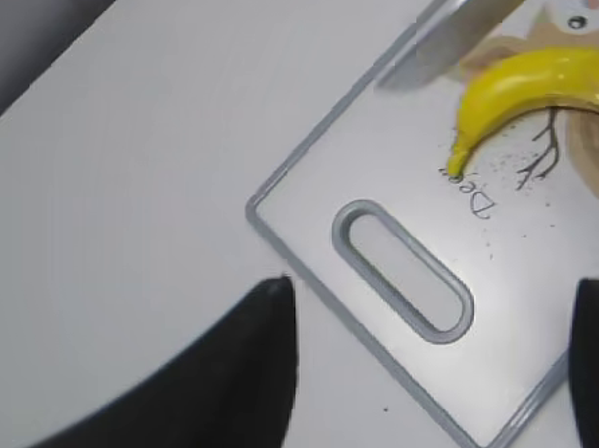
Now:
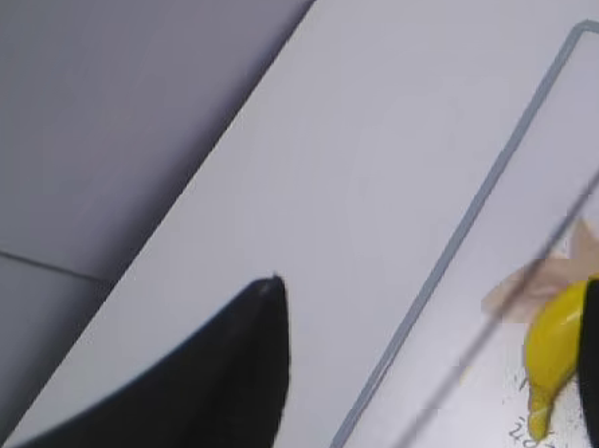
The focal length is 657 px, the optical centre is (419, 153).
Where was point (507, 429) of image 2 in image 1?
[437, 167]
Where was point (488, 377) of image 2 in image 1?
[431, 125]
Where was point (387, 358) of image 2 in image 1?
[347, 98]
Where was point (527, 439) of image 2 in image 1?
[451, 176]
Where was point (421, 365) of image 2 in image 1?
[375, 108]
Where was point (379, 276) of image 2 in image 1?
[354, 31]
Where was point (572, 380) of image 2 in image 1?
[503, 136]
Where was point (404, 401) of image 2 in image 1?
[355, 134]
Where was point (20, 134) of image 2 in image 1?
out of view
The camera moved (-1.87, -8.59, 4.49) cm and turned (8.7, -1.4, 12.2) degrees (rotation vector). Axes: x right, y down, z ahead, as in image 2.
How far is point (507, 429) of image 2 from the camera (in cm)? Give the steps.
Same point in image 1: (437, 167)
Lens distortion: small
Corrected for the turn = (437, 167) rotated by (-8.7, 1.4, -12.2) degrees = (467, 261)
Parallax in y = 261 - 429 = -168 px
Pixels from centre = 261 - 153 = 108 px
Depth = (focal length · move down - pixels from centre · move ahead) / parallax = (657 · (-8.59) - 108 · 4.49) / (-168) = (-5643.63 - 484.92) / (-168) = -6128.55 / (-168) = 36.5 cm
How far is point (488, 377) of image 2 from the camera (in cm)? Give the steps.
Same point in image 1: (431, 125)
Lens distortion: small
Corrected for the turn = (431, 125) rotated by (-8.7, 1.4, -12.2) degrees = (451, 221)
Parallax in y = 221 - 377 = -156 px
Pixels from centre = 221 - 153 = 68 px
Depth = (focal length · move down - pixels from centre · move ahead) / parallax = (657 · (-8.59) - 68 · 4.49) / (-156) = (-5643.63 - 305.32) / (-156) = -5948.95 / (-156) = 38.1 cm
